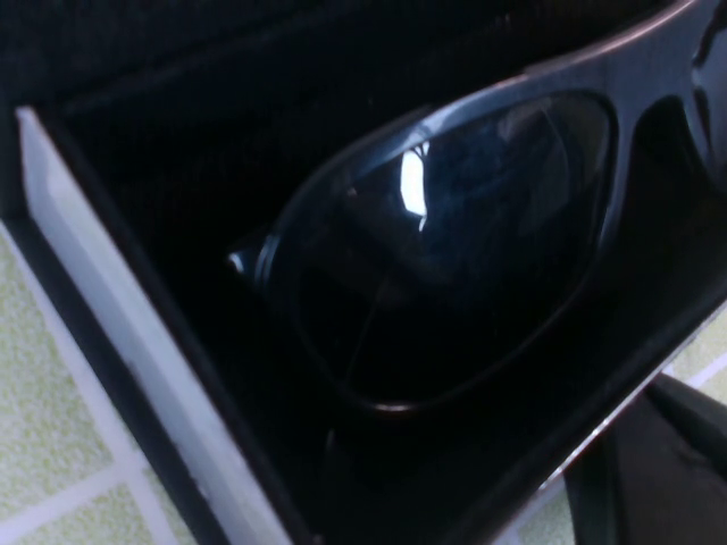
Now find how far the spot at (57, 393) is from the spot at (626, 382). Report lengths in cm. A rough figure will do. About 8 centimetres, straight-line.
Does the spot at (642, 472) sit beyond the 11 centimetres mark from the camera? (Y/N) N
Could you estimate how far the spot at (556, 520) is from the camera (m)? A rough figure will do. 0.12 metres or so.
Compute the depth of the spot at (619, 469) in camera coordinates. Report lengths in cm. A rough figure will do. 8 centimetres.
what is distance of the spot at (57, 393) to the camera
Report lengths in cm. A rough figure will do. Depth: 10 centimetres.
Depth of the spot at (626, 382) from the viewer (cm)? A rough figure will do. I'd say 9 centimetres.
